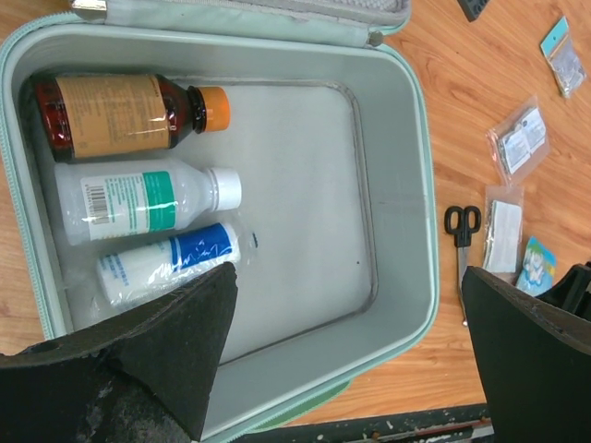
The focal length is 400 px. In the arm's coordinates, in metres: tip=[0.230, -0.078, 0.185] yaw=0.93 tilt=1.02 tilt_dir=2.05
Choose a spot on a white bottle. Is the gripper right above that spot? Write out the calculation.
White bottle: at (134, 197)
Where the gripper would land: (225, 246)
Error right in the image ≈ -0.057 m
Error up in the image ≈ 0.029 m
Image right, in the arm's axes = (cos(yaw), sin(yaw)) = (cos(0.93), sin(0.93)) = (0.598, 0.802)
Image up, in the arm's axes = (-sin(yaw), cos(yaw)) = (-0.802, 0.598)
Move = error right × image right + error up × image up = -0.057 × (0.598, 0.802) + 0.029 × (-0.802, 0.598) = (-0.057, -0.028) m
Goal = tip + move = (0.230, -0.078) + (-0.057, -0.028) = (0.173, -0.106) m
Distance to move = √((-0.057)² + (-0.028)²) = 0.064 m
Lined up (within 0.02 m)? 0.064 ≥ 0.02, so no
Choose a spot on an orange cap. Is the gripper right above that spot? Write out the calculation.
Orange cap: at (216, 99)
Where the gripper would land: (225, 246)
Error right in the image ≈ -0.010 m
Error up in the image ≈ 0.094 m
Image right, in the arm's axes = (cos(yaw), sin(yaw)) = (cos(0.93), sin(0.93)) = (0.598, 0.802)
Image up, in the arm's axes = (-sin(yaw), cos(yaw)) = (-0.802, 0.598)
Move = error right × image right + error up × image up = -0.010 × (0.598, 0.802) + 0.094 × (-0.802, 0.598) = (-0.081, 0.048) m
Goal = tip + move = (0.230, -0.078) + (-0.081, 0.048) = (0.149, -0.030) m
Distance to move = √((-0.081)² + 0.048²) = 0.094 m
Lined up (within 0.02 m)? 0.094 ≥ 0.02, so no
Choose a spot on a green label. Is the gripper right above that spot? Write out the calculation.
Green label: at (162, 203)
Where the gripper would land: (225, 246)
Error right in the image ≈ -0.043 m
Error up in the image ≈ 0.027 m
Image right, in the arm's axes = (cos(yaw), sin(yaw)) = (cos(0.93), sin(0.93)) = (0.598, 0.802)
Image up, in the arm's axes = (-sin(yaw), cos(yaw)) = (-0.802, 0.598)
Move = error right × image right + error up × image up = -0.043 × (0.598, 0.802) + 0.027 × (-0.802, 0.598) = (-0.047, -0.018) m
Goal = tip + move = (0.230, -0.078) + (-0.047, -0.018) = (0.183, -0.096) m
Distance to move = √((-0.047)² + (-0.018)²) = 0.050 m
Lined up (within 0.02 m)? 0.050 ≥ 0.02, so no
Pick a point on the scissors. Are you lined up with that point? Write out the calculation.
Scissors: at (466, 214)
Where the gripper would land: (225, 246)
Error right in the image ≈ 0.292 m
Error up in the image ≈ 0.026 m
Image right, in the arm's axes = (cos(yaw), sin(yaw)) = (cos(0.93), sin(0.93)) = (0.598, 0.802)
Image up, in the arm's axes = (-sin(yaw), cos(yaw)) = (-0.802, 0.598)
Move = error right × image right + error up × image up = 0.292 × (0.598, 0.802) + 0.026 × (-0.802, 0.598) = (0.154, 0.250) m
Goal = tip + move = (0.230, -0.078) + (0.154, 0.250) = (0.384, 0.172) m
Distance to move = √(0.154² + 0.250²) = 0.294 m
Lined up (within 0.02 m)? 0.294 ≥ 0.02, so no
